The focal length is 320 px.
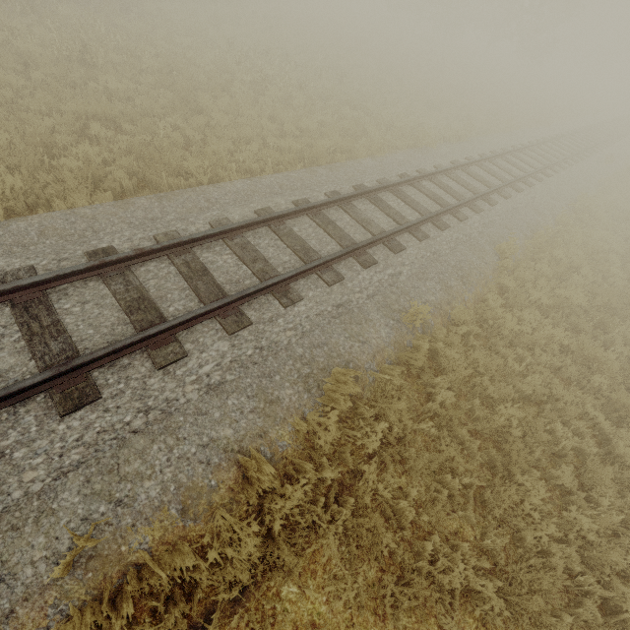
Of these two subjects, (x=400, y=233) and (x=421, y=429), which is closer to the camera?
(x=421, y=429)

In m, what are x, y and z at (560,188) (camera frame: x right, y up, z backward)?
(10.71, 5.52, -13.74)

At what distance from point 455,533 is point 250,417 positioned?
11.1ft

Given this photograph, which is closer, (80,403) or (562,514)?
(80,403)

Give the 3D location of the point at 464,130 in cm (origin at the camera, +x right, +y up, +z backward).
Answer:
(676, 836, -1427)

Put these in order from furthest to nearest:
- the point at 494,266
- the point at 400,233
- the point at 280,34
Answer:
the point at 280,34, the point at 494,266, the point at 400,233

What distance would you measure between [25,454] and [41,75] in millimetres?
10639

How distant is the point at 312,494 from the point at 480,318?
5.49 m

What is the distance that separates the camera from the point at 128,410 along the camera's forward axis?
3828 millimetres

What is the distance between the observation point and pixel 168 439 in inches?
152

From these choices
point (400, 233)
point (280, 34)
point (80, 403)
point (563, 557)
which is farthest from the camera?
point (280, 34)

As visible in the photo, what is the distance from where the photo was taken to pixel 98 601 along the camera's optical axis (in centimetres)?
307

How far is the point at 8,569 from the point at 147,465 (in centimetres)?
129

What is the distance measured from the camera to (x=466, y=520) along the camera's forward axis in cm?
468

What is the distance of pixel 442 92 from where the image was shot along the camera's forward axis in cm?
2048

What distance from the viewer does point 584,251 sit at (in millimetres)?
10242

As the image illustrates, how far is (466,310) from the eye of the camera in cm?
679

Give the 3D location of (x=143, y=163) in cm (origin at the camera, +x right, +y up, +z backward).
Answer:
(-422, 371, -774)

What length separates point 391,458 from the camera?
181 inches

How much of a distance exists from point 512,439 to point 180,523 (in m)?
4.94

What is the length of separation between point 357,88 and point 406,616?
18638 millimetres

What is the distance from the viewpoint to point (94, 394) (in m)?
3.76

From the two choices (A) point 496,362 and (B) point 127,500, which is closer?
(B) point 127,500
